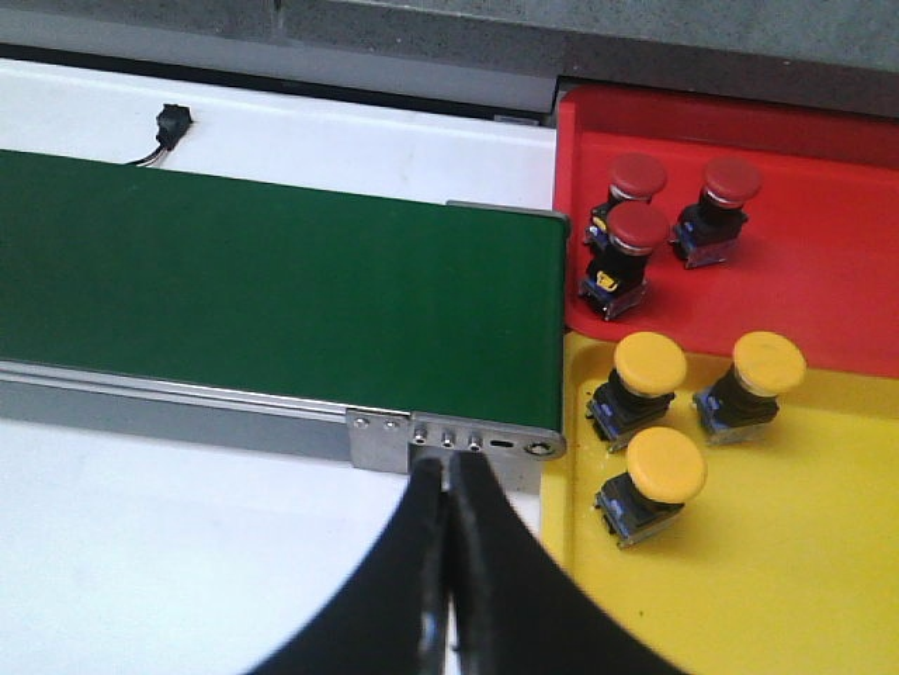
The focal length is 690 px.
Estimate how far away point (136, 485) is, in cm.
39.5
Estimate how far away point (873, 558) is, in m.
0.386
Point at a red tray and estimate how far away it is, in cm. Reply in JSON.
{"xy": [809, 274], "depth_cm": 50.5}
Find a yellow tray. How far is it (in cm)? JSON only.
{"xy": [773, 577], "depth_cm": 37.8}
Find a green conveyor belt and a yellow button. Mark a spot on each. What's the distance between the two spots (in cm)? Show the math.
Green conveyor belt: pixel (145, 273), depth ≈ 39.4 cm
Yellow button: pixel (666, 464), depth ≈ 33.2 cm
Gap in the image plane ≈ 29.2 cm
Depth gap = 39.4 − 33.2 = 6.2 cm
Straight-line distance = √(gap in the image plane² + depth gap²) = √(29.2² + 6.2²) = 29.9 cm
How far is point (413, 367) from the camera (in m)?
0.368
